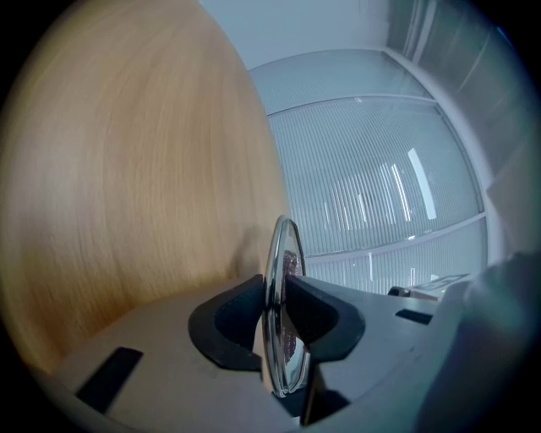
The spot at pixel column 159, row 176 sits 74 mm from the camera.
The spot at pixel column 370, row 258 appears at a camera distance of 561 mm.
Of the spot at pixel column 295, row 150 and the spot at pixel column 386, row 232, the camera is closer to the spot at pixel column 386, row 232.
